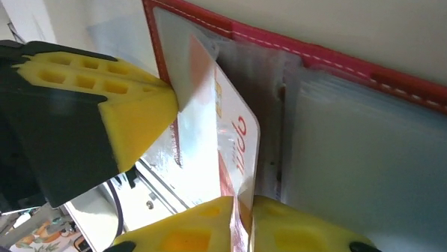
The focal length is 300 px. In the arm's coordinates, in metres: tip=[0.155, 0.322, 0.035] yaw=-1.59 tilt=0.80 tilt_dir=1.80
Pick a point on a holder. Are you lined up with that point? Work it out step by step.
Holder: at (337, 64)
Where the gripper would land if lowered straight down: (288, 169)
Error right in the image ≈ 0.010 m
Error up in the image ≈ 0.048 m
Image right, in the arm's axes = (cos(yaw), sin(yaw)) = (cos(-1.59), sin(-1.59)) = (-0.019, -1.000)
Image up, in the arm's axes = (-sin(yaw), cos(yaw)) = (1.000, -0.019)
Move = error right × image right + error up × image up = 0.010 × (-0.019, -1.000) + 0.048 × (1.000, -0.019) = (0.048, -0.011) m
Target = tip + move = (0.155, 0.322) + (0.048, -0.011) = (0.203, 0.311) m
Length of the move = √(0.048² + (-0.011)²) = 0.049 m
Lined up (within 0.02 m)? 0.049 ≥ 0.02, so no
